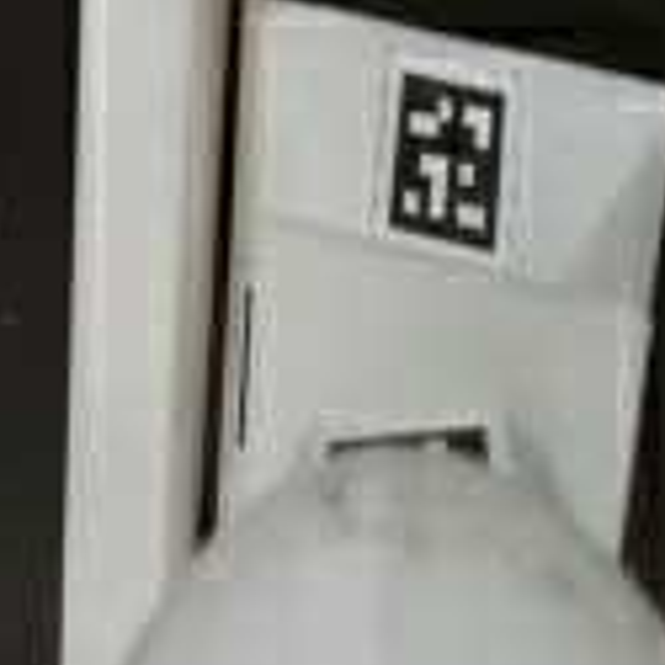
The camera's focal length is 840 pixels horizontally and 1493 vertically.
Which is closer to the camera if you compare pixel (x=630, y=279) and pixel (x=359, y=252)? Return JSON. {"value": "pixel (x=359, y=252)"}
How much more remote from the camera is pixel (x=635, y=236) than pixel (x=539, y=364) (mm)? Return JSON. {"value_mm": 45}
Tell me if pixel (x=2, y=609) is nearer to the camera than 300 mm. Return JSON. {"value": true}
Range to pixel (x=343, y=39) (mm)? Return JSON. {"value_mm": 167}
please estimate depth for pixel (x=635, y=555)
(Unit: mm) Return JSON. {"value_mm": 186}
